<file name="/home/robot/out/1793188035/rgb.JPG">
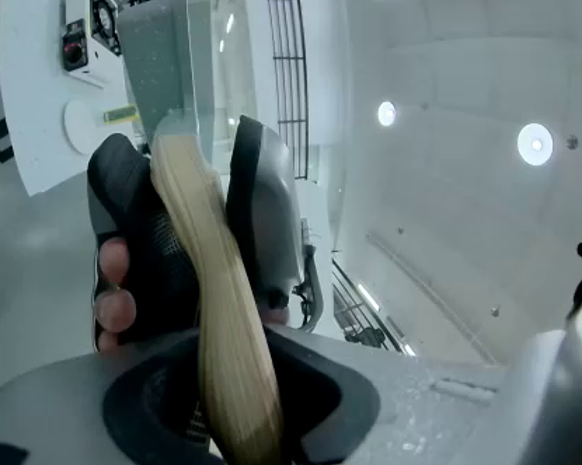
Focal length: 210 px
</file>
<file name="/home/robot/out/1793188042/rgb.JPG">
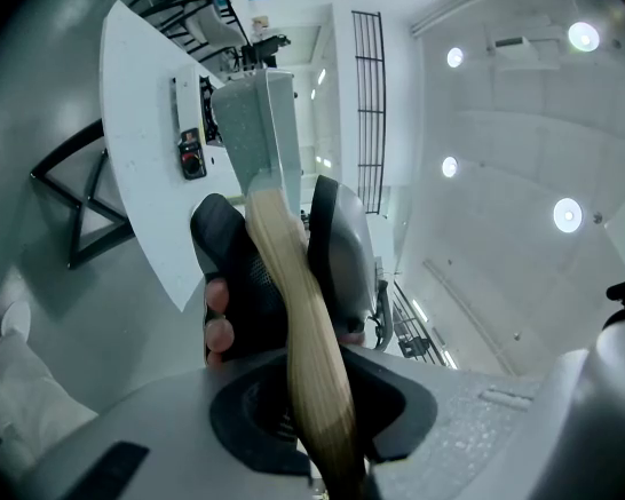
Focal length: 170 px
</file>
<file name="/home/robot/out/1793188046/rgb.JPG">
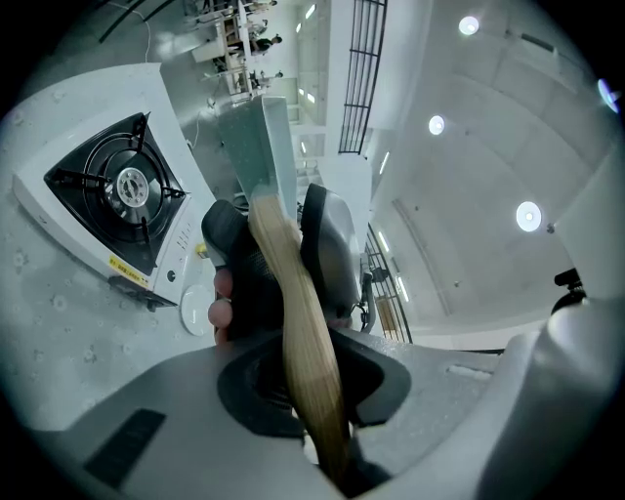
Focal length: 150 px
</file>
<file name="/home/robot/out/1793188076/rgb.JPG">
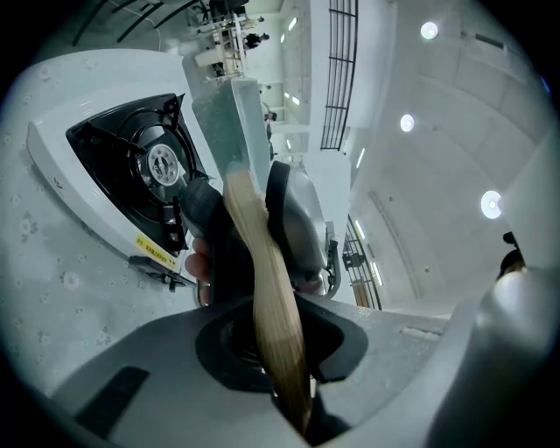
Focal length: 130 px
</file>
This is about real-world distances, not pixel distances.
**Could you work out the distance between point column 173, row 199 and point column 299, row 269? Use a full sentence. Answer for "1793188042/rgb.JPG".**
Going straight from point column 173, row 199 to point column 299, row 269 covers 50 cm.

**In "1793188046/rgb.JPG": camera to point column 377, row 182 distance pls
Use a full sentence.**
The z-distance from the camera to point column 377, row 182 is 558 cm.

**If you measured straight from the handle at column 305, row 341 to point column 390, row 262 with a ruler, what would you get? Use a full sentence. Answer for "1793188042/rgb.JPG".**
Taking depth into account, the handle at column 305, row 341 and point column 390, row 262 are 357 cm apart.

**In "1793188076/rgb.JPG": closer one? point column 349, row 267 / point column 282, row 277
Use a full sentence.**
Between point column 349, row 267 and point column 282, row 277, the one that comes first in depth is point column 282, row 277.

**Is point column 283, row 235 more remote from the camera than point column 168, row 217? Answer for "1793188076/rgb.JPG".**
no

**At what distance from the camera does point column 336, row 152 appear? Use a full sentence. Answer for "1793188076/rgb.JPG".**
In camera coordinates, point column 336, row 152 has a depth of 420 cm.

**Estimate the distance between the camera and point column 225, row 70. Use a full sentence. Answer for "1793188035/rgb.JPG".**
In camera coordinates, point column 225, row 70 has a depth of 445 cm.

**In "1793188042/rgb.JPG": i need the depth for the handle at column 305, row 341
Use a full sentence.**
In camera coordinates, the handle at column 305, row 341 has a depth of 7 cm.

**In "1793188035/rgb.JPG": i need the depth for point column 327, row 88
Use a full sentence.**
The camera sees point column 327, row 88 at a depth of 474 cm.

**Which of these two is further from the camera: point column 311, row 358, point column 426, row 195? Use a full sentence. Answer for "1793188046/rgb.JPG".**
Looking at point column 311, row 358 and point column 426, row 195, the one further back is point column 426, row 195.

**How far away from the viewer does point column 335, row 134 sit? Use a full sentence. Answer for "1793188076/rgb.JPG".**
Point column 335, row 134 sits 395 cm from the camera.

